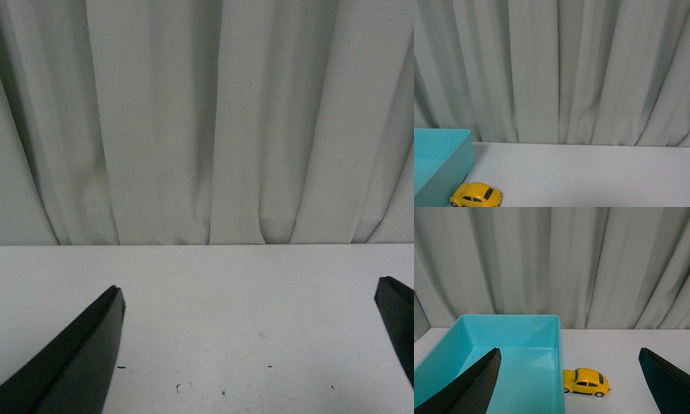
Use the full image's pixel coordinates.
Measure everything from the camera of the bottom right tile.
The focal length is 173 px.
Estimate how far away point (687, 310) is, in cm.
51.4
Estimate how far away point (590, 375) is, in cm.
34.8
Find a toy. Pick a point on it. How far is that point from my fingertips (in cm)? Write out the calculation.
Where the fingertips would meet: pixel (566, 349), depth: about 10.2 cm
Toy: pixel (586, 382), depth: about 33.9 cm
Ahead = object depth - fingertip depth = 33.9 - 10.2 = 23.7 cm
Right of the fingertips: about 6.0 cm
Down from the fingertips: about 11.6 cm
Distance = sqrt(ahead^2 + right^2 + down^2) = sqrt(23.7^2 + 6.0^2 + 11.6^2) = 27.1 cm
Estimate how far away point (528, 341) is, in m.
0.457
